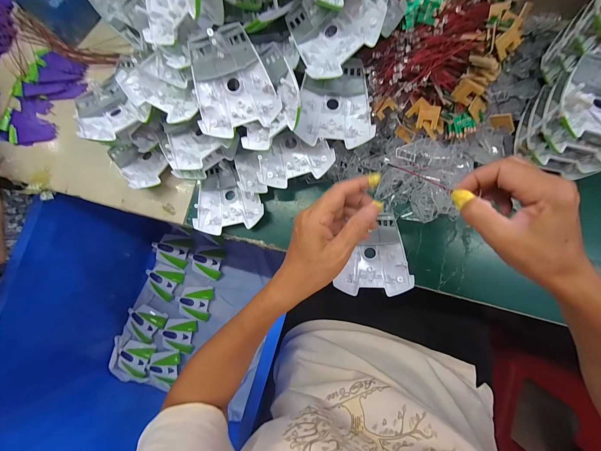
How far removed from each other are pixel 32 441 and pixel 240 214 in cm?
66.6

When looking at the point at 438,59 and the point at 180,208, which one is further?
the point at 180,208

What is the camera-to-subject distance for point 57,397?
627 millimetres

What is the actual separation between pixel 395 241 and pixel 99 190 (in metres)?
0.46

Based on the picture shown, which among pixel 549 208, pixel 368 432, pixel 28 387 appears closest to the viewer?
pixel 549 208

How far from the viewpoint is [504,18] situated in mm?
301

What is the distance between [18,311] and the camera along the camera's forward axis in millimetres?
514

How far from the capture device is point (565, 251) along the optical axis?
199 mm

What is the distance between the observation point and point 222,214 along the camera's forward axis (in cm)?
40.3

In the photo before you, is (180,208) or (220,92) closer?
(220,92)

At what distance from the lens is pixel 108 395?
0.72 metres

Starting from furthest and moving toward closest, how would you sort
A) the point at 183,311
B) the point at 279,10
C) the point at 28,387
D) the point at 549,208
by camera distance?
the point at 183,311, the point at 28,387, the point at 279,10, the point at 549,208

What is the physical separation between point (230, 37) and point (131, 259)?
27.89 inches

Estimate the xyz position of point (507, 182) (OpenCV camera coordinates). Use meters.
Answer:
(0.167, -0.035, 0.216)

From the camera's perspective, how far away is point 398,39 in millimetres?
327

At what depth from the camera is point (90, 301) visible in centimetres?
69.3

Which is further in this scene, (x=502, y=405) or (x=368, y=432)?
(x=502, y=405)

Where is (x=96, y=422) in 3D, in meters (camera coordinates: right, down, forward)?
(-0.504, 0.485, 0.682)

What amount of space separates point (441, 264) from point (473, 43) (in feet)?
0.87

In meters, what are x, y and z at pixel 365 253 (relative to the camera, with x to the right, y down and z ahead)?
(0.090, 0.039, 0.378)

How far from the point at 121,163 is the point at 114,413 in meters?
0.68

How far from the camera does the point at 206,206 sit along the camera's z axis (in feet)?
1.33

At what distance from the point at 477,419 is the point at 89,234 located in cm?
81.9
